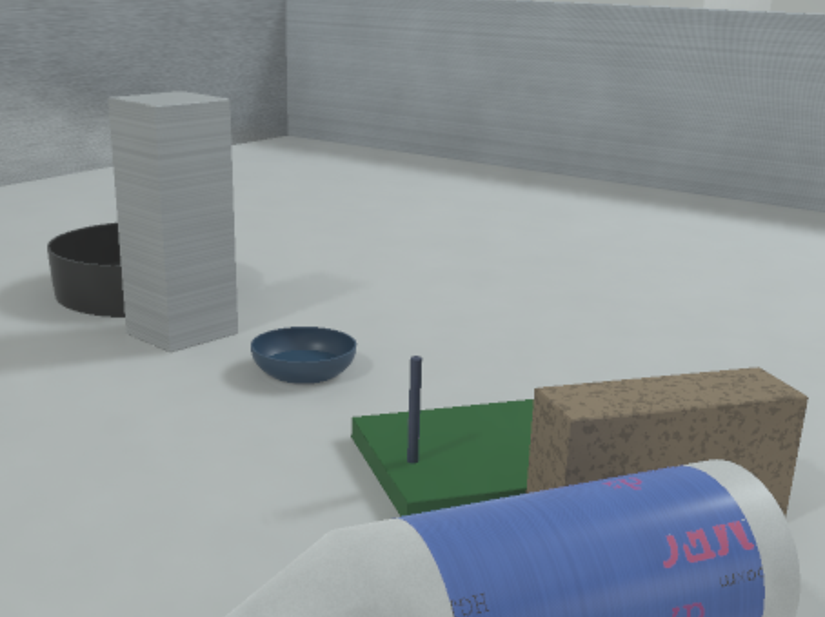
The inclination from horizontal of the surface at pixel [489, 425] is 0 deg.
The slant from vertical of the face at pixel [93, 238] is 2 deg.
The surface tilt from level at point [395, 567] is 22 deg.
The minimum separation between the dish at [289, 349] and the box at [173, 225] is 1.9in.
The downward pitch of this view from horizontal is 18 deg.
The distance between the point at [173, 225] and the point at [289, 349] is 4.0in.
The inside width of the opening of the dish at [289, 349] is 2.4in.
